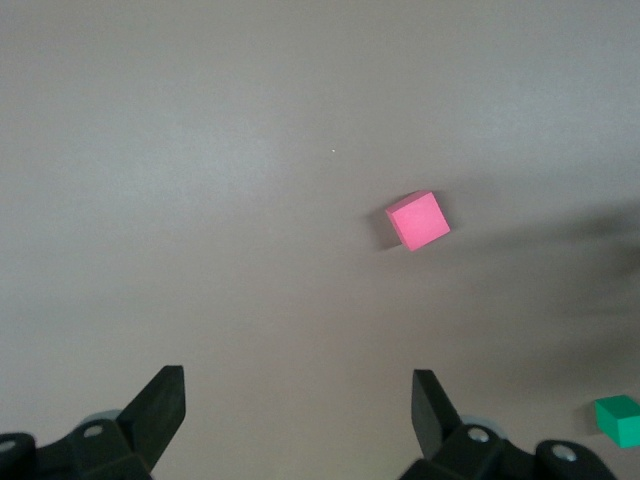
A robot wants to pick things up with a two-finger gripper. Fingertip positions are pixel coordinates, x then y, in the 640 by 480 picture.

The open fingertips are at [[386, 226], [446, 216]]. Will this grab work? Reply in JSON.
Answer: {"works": true}

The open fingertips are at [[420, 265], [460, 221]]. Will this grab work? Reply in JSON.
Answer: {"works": false, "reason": "slips"}

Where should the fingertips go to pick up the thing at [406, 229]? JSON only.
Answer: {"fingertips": [[390, 233], [441, 205]]}

